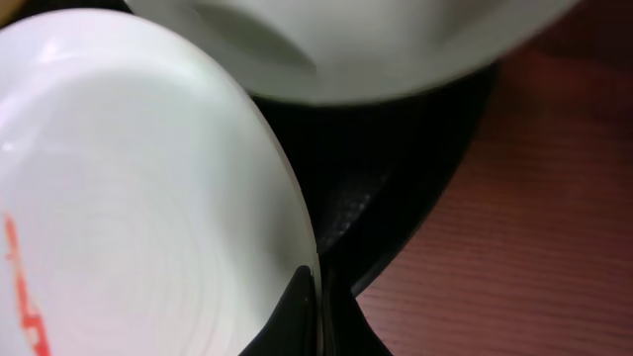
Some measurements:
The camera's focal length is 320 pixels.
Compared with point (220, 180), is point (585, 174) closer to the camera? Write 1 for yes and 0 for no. 0
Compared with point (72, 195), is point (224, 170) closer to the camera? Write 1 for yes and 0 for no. 1
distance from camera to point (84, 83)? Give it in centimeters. 12.7 cm
